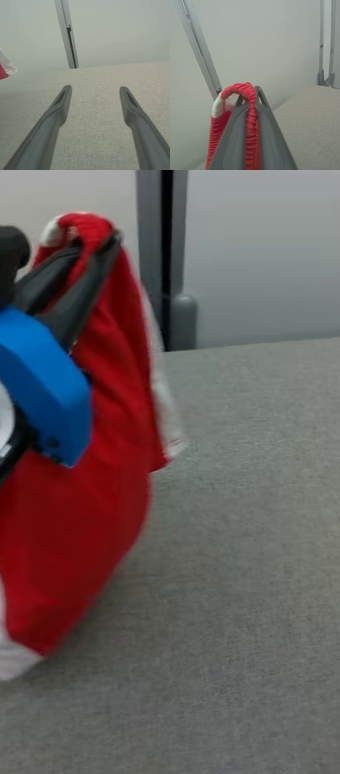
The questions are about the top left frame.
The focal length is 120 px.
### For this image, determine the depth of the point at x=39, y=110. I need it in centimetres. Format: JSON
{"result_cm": 28.5}

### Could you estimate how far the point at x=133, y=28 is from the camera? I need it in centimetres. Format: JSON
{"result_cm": 63.0}

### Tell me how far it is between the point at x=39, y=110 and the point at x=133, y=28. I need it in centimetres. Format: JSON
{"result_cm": 61.8}

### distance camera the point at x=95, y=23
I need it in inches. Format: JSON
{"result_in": 25.3}

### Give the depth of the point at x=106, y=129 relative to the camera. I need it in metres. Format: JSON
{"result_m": 0.216}

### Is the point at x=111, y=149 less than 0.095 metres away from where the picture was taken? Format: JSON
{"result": false}

